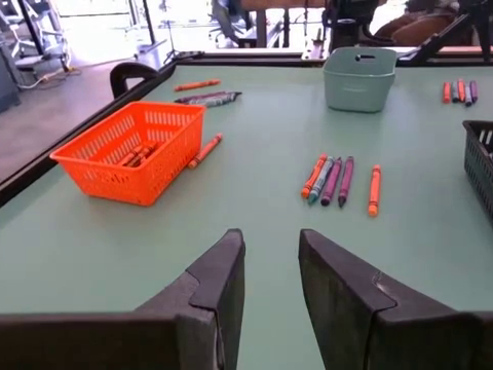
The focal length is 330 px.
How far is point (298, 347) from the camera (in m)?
0.210
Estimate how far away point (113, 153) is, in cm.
41.4
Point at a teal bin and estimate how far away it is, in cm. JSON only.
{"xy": [364, 97], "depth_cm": 48.4}
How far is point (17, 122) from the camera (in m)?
2.202
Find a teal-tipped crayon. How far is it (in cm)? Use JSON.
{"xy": [320, 181], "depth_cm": 34.6}
